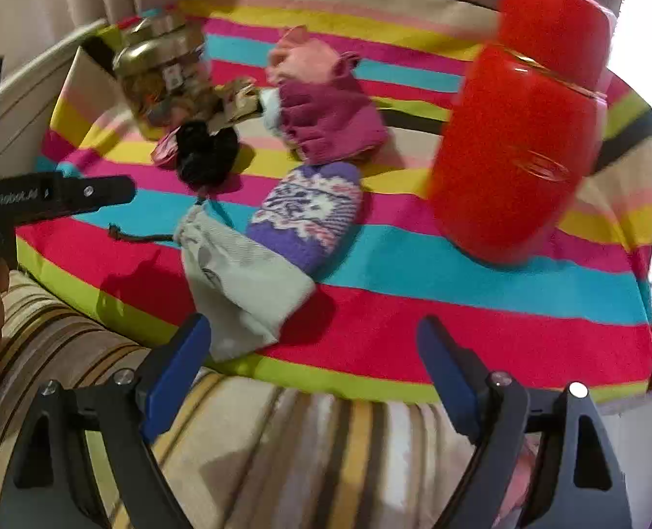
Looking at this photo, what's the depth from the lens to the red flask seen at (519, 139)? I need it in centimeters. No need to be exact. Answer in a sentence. The camera is separated from the red flask seen at (519, 139) by 15 cm.
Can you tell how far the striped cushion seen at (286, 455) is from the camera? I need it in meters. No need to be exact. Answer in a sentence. The distance between the lens and the striped cushion seen at (286, 455) is 0.12 m.
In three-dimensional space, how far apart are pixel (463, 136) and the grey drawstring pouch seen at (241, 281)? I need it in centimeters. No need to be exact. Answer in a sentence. Between pixel (463, 136) and the grey drawstring pouch seen at (241, 281), the distance is 19 cm.
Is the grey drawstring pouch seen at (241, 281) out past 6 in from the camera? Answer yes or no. Yes
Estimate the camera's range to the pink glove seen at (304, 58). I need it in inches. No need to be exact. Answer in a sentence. The z-distance from the camera to the pink glove seen at (304, 58) is 11 in.
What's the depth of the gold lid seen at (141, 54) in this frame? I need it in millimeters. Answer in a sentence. Looking through the camera, the gold lid seen at (141, 54) is about 239 mm away.
